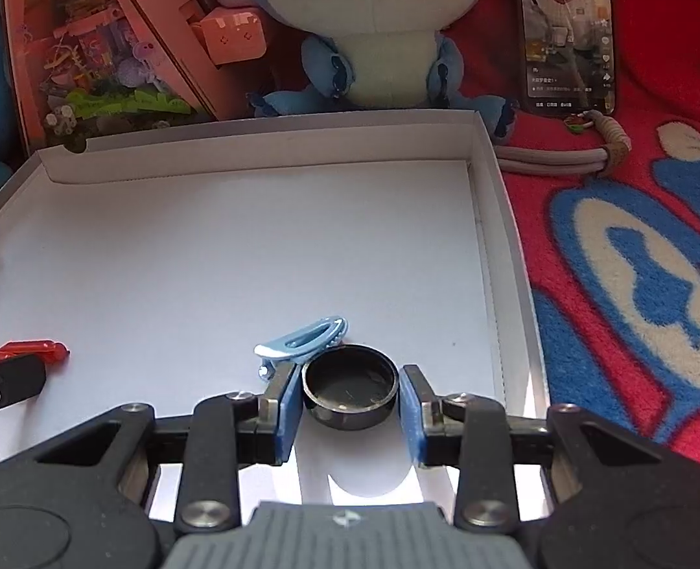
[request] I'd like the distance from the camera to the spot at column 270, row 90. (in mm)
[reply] Approximately 291 mm
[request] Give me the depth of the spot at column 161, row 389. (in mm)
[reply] Approximately 182 mm
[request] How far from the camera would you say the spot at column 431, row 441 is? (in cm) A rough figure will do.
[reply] Approximately 9 cm
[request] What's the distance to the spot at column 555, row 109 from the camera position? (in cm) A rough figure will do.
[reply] Approximately 31 cm
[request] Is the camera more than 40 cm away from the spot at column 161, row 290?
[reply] No
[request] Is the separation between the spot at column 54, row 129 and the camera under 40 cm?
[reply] Yes
